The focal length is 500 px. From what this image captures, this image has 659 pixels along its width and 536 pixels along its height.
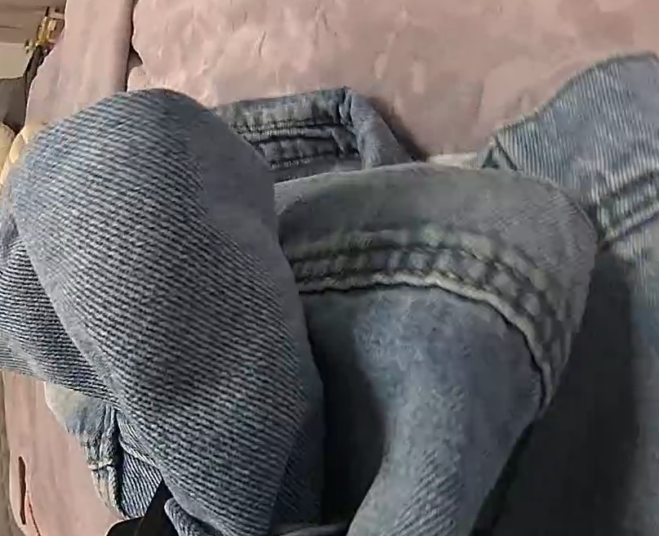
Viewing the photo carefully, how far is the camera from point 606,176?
0.109 m

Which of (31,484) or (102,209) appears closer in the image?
(102,209)

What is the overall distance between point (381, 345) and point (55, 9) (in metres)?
2.222

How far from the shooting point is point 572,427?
0.110m

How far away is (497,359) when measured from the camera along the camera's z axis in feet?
0.272

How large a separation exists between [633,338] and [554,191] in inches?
1.55

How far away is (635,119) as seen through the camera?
0.105 m

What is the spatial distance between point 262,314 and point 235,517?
35 mm

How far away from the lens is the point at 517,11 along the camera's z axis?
15.2cm

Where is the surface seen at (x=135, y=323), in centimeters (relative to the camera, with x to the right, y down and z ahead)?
(-3.0, 0.8, 7.2)

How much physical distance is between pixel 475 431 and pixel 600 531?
2.42 inches

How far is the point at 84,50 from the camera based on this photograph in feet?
2.216

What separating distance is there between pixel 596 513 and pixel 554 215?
7.3cm

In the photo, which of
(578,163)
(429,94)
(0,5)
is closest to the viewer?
(578,163)

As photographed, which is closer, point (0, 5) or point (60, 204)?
point (60, 204)

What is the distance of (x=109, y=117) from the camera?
0.076m

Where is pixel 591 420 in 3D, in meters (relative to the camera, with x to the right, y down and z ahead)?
(0.065, 0.034, 0.107)

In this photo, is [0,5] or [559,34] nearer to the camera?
[559,34]

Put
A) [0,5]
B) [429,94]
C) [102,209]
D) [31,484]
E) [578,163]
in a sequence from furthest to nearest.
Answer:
1. [0,5]
2. [31,484]
3. [429,94]
4. [578,163]
5. [102,209]

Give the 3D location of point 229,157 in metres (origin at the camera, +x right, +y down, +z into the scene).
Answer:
(-0.018, -0.020, 0.088)

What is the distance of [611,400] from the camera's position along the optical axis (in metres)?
0.104

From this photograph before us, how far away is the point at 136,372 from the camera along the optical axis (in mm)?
73

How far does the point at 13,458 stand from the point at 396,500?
4.878 feet
